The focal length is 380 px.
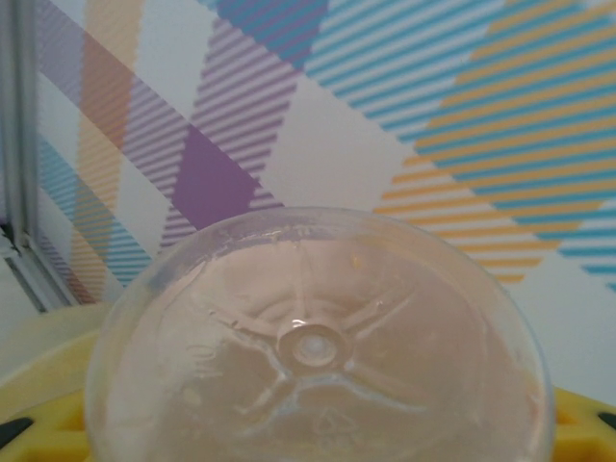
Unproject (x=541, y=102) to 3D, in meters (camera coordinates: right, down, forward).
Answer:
(0.110, -0.060, 0.173)

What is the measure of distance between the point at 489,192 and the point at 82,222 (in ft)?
1.63

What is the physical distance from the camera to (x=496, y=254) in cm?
20.2

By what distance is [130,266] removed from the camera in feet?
1.49

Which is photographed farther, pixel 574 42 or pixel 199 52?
pixel 199 52

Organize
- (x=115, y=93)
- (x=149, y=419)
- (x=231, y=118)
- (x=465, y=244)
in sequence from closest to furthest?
(x=149, y=419)
(x=465, y=244)
(x=231, y=118)
(x=115, y=93)

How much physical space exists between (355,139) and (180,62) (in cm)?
17.1

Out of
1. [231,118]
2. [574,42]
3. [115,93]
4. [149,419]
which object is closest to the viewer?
[149,419]

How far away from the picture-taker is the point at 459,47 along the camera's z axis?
18.6cm

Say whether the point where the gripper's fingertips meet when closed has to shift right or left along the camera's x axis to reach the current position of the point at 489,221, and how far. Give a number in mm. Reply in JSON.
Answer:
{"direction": "right", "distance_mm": 97}

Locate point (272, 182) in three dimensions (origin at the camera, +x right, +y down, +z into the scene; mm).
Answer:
(-23, -37, 282)

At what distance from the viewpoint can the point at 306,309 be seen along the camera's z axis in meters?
0.12

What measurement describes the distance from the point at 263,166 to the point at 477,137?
0.493 feet

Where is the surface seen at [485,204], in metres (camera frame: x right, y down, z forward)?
(0.096, -0.015, 0.199)

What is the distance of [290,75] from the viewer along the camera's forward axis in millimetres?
248

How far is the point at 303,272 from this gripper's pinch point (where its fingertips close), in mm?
38

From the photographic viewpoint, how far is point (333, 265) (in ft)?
0.41

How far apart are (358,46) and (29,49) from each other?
16.85 inches

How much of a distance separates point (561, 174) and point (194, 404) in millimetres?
186

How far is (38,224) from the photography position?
1.950ft

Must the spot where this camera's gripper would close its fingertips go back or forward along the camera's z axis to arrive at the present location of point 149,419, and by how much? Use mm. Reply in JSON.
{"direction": "back", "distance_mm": 27}

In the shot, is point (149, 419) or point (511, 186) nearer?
point (149, 419)

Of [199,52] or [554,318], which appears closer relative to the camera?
[554,318]

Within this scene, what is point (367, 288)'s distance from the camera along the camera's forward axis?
11.8cm

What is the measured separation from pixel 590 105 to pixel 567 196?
0.134ft

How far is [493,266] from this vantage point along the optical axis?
20.4cm

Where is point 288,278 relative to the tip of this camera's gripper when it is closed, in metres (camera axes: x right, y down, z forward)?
(-0.006, -0.020, 0.030)
